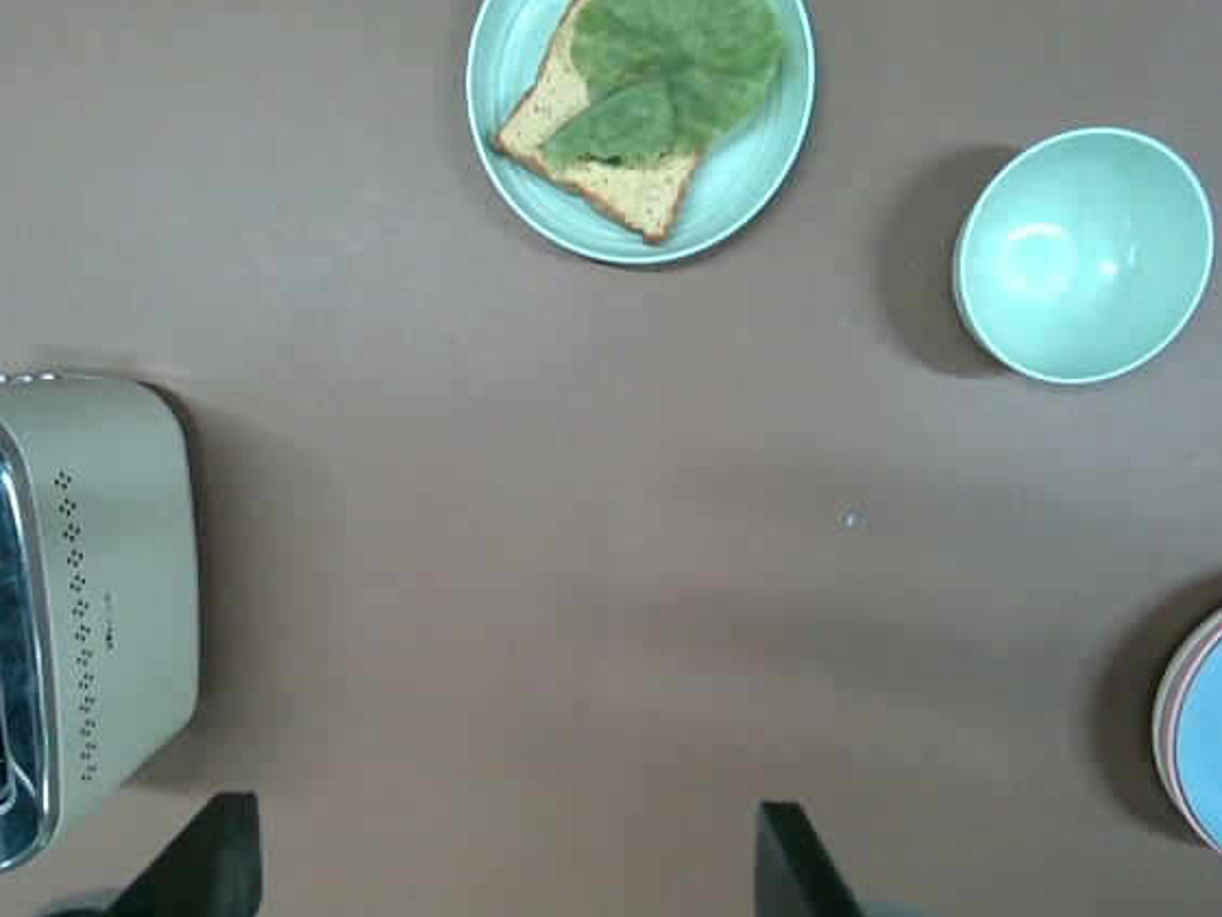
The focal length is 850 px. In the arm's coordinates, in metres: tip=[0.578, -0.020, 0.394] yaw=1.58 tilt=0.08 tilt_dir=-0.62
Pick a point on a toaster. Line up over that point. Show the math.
Toaster: pixel (29, 545)
Spot straight below the gripper: (576, 528)
Error right in the picture ≈ -0.251 m
Error up in the picture ≈ 0.022 m (as if seen from straight overhead; perspective puts the point's pixel below the landing spot)
Picture right, in the arm's axes = (cos(yaw), sin(yaw)) = (cos(1.58), sin(1.58)) = (-0.009, 1.000)
Picture up, in the arm's axes = (-sin(yaw), cos(yaw)) = (-1.000, -0.009)
Move = error right × picture right + error up × picture up = -0.251 × (-0.009, 1.000) + 0.022 × (-1.000, -0.009) = (-0.020, -0.251) m
Goal = tip + move = (0.578, -0.020) + (-0.020, -0.251) = (0.558, -0.271) m
Distance to move = √((-0.020)² + (-0.251)²) = 0.252 m
Lined up before moving (within 0.02 m)? 0.252 ≥ 0.02, so no
